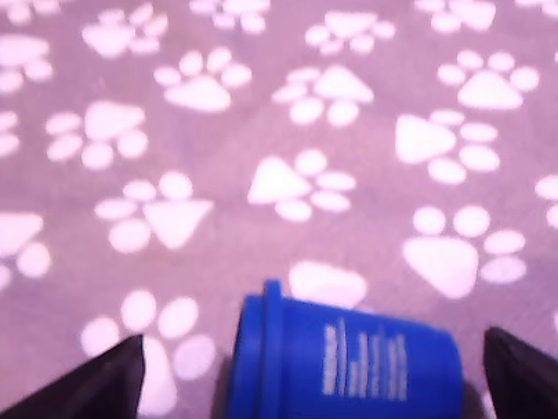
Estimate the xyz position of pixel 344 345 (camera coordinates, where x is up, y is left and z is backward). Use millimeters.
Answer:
(-25, -12, -118)

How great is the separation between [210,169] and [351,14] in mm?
96

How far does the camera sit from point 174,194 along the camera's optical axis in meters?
0.182

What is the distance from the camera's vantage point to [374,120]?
7.87 inches

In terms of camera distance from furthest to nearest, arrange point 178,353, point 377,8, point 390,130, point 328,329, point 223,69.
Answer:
1. point 377,8
2. point 223,69
3. point 390,130
4. point 178,353
5. point 328,329

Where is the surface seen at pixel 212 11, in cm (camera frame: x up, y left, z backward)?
(7.7, 2.6, -24.5)

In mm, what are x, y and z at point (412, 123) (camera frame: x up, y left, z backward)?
(27, -42, -199)

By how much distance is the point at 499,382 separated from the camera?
0.121 m

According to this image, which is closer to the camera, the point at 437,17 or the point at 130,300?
the point at 130,300

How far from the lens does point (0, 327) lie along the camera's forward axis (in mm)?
154

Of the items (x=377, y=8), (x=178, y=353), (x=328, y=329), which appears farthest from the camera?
(x=377, y=8)

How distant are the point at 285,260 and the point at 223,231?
20 millimetres

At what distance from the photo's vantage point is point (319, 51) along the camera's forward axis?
0.740ft

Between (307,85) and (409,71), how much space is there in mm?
36

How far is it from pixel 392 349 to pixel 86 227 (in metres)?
0.095

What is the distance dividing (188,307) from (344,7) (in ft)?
0.472

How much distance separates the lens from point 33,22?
0.242 m

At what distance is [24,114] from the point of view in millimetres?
207

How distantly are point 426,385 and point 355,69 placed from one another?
0.129m

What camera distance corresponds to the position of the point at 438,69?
217mm

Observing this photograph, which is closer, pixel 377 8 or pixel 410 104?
pixel 410 104

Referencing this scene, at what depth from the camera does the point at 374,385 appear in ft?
0.381

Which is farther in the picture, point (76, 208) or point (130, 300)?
point (76, 208)
